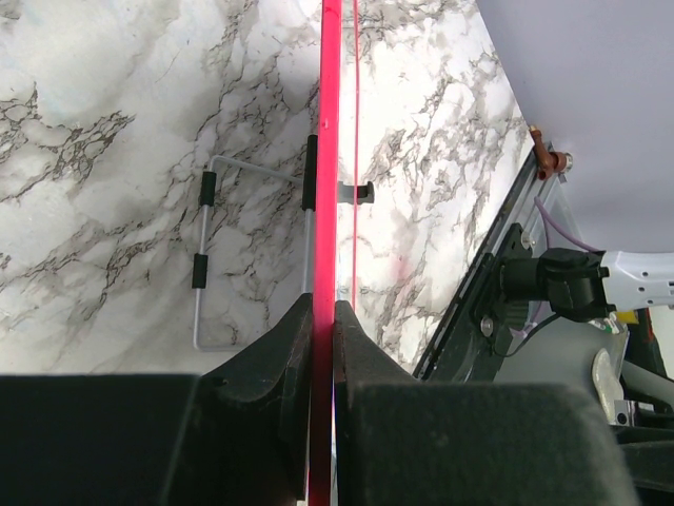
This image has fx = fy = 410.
The spot at pixel 298,333 sits 10.5 centimetres from the camera.
The camera sees the spot at pixel 47,43 at a depth of 26.0 centimetres.
The distance from the camera to the spot at pixel 560,230 exceeds that to the spot at pixel 249,74 by 38.2 centimetres.
